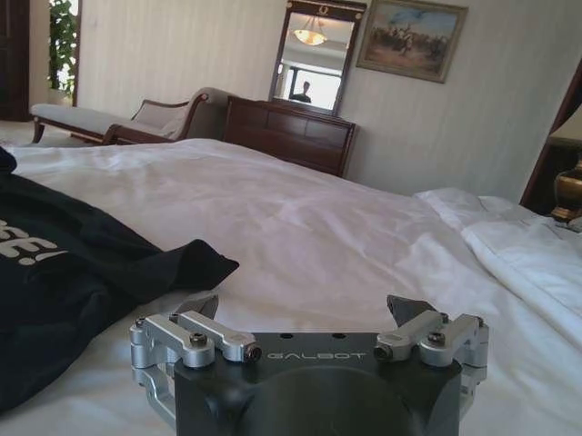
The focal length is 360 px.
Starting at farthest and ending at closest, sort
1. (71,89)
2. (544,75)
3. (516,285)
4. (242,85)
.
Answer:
(71,89) → (242,85) → (544,75) → (516,285)

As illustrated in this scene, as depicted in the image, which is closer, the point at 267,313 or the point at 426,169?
the point at 267,313

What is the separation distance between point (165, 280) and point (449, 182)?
3.357 meters

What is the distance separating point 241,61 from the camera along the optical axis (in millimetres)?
3555

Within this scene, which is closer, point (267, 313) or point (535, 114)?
point (267, 313)

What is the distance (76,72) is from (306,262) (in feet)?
15.297

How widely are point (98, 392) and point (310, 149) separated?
293.8cm

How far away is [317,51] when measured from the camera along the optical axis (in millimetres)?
3309

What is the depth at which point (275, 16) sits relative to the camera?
3.375 m

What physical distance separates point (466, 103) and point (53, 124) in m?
3.881

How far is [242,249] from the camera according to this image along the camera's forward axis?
0.574 metres

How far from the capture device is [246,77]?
11.728 feet

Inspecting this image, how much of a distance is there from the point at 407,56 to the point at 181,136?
211.9 centimetres

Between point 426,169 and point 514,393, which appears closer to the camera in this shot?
point 514,393

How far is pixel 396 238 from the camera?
783mm

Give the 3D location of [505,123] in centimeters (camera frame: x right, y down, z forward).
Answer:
(189.3, -85.0, 306.1)

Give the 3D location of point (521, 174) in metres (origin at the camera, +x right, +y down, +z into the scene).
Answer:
(2.067, -0.406, 3.108)

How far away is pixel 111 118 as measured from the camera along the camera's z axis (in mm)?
3518

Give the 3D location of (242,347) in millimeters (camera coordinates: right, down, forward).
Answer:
(-15, 43, 121)

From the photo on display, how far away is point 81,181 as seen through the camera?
65.9 cm

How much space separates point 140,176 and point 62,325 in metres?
0.580

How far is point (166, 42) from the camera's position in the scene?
3.725 metres

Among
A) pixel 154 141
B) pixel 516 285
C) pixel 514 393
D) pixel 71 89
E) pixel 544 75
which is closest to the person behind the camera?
pixel 514 393
